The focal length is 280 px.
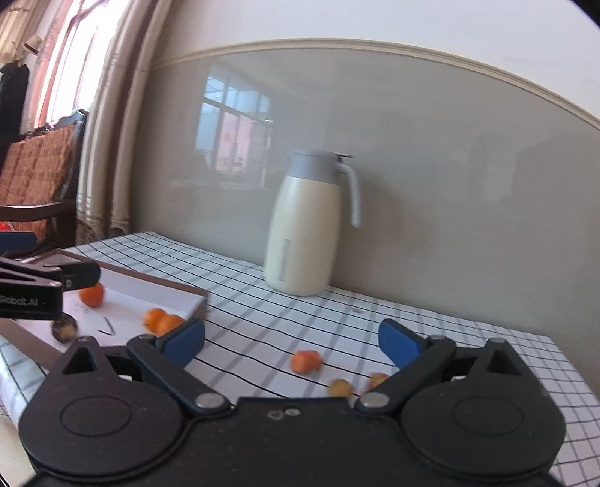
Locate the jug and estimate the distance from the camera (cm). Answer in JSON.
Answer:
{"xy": [304, 229], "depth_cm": 48.7}

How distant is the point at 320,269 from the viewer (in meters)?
0.52

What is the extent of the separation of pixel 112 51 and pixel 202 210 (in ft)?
2.08

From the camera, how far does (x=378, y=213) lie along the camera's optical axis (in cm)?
55.2

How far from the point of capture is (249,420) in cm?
5.1

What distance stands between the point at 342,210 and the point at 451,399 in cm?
52.7

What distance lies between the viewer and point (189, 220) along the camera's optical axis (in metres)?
0.72

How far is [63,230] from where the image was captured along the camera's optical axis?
0.71m

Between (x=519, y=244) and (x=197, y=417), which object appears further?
(x=519, y=244)

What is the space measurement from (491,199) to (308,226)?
1.262 feet

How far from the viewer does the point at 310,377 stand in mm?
307

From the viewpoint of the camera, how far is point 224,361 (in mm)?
307

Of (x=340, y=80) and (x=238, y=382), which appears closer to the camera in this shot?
(x=238, y=382)

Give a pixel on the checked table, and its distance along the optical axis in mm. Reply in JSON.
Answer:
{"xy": [263, 330], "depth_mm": 392}

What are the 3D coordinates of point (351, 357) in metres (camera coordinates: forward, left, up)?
(0.358, -0.079, -0.138)

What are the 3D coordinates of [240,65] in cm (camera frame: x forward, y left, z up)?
(59.1, 13.7, 48.9)

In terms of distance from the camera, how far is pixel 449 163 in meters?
0.48

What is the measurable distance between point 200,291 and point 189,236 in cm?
39.4
